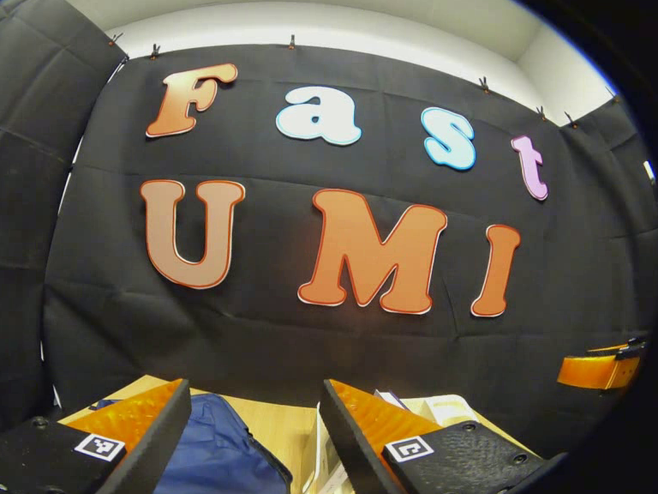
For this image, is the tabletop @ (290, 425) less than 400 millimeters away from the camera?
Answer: nope
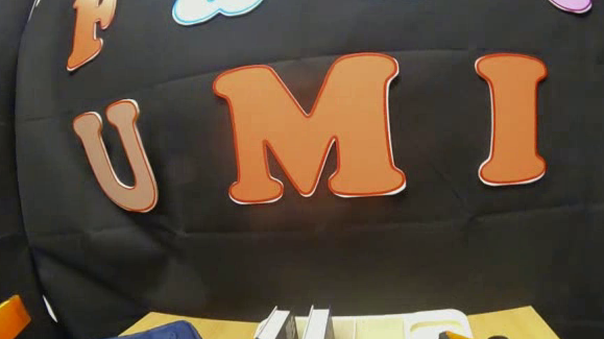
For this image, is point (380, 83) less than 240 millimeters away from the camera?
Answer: nope
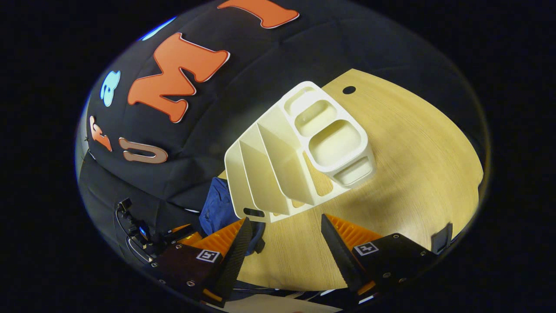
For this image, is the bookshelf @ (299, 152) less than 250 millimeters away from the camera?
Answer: nope
